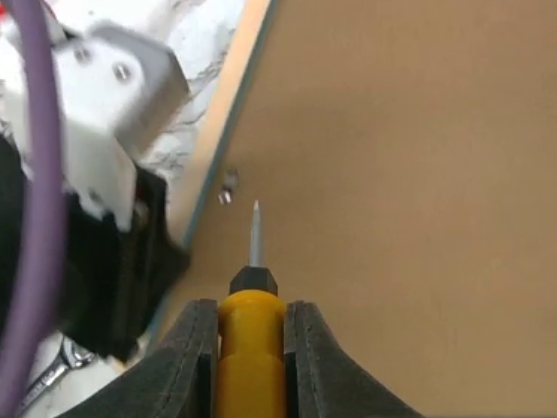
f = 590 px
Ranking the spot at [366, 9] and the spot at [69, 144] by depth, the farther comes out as the spot at [366, 9].
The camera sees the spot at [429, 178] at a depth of 36 centimetres.
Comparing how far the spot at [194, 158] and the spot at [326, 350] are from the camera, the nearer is the spot at [326, 350].
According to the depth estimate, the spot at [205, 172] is 40 centimetres from the camera.
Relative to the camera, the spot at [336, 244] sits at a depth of 37 centimetres.
